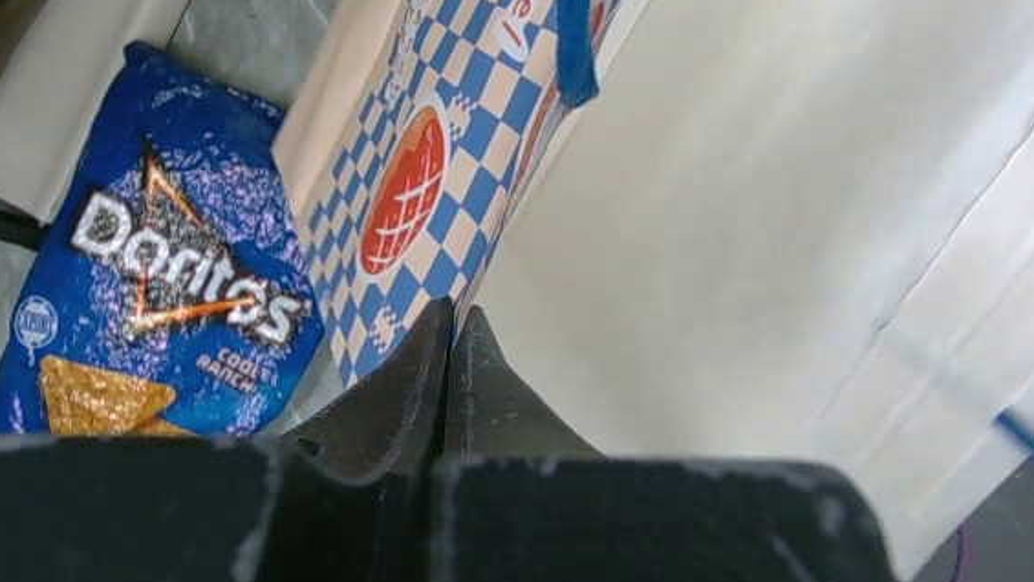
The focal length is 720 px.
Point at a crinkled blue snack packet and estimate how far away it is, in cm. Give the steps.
Location: (165, 319)
Opposite edges: (50, 232), (315, 345)
Apparent size = √((315 − 50)² + (345 − 232)²) = 288 px
Actual size ≈ 16.2 cm
Distance from the camera = focal length × actual size ÷ apparent size = 720 × 16.2 ÷ 288 = 40.5 cm
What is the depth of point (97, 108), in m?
0.426
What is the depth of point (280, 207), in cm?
41.3
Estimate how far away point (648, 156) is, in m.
0.367
